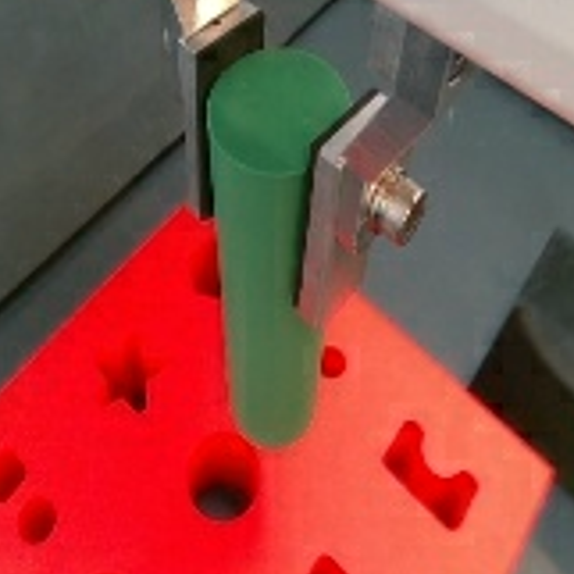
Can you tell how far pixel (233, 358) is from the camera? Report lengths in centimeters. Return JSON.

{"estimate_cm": 16.8}

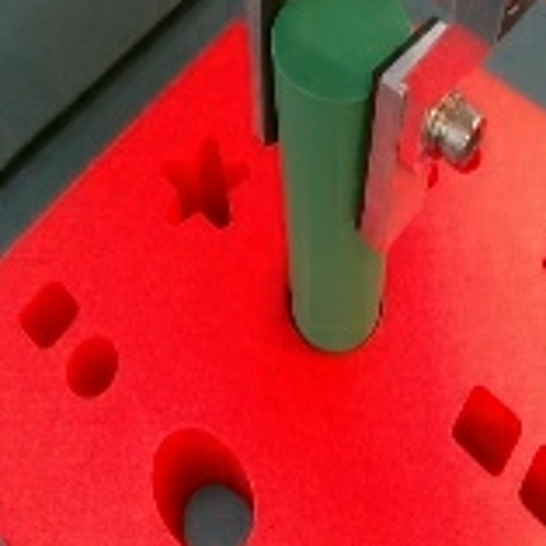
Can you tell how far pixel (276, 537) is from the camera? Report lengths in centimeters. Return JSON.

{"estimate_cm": 16.6}

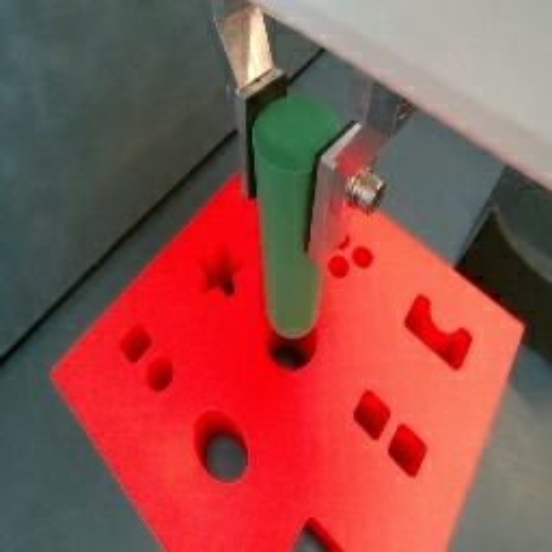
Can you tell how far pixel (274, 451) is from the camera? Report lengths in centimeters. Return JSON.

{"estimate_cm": 19.8}

